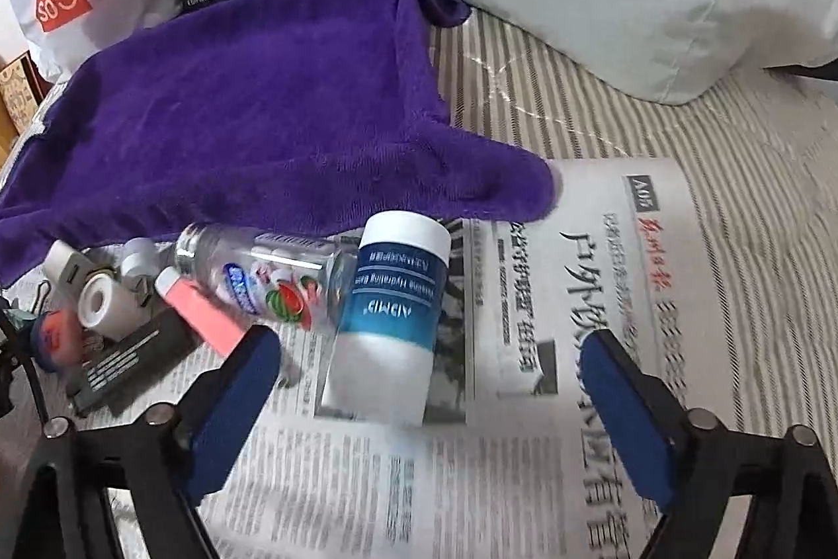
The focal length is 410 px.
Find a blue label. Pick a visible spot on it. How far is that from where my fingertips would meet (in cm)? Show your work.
Where the fingertips would meet: at (433, 332), depth ~ 12.9 cm
Blue label: at (397, 288), depth ~ 13.5 cm
Ahead = object depth - fingertip depth = 13.5 - 12.9 = 0.6 cm
Right of the fingertips ~ -1.2 cm
Down from the fingertips ~ -1.4 cm
Total distance = sqrt(ahead**2 + right**2 + down**2) = sqrt(0.6**2 + (-1.2)**2 + (-1.4)**2) = 1.9 cm
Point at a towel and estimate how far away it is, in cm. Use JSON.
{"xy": [290, 109], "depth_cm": 23.2}
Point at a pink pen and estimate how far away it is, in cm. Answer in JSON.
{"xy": [206, 318], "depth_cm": 15.6}
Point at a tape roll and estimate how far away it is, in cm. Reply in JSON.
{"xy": [107, 309], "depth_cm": 13.9}
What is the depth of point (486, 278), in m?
0.17
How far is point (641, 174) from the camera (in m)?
0.18
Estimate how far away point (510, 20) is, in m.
0.26
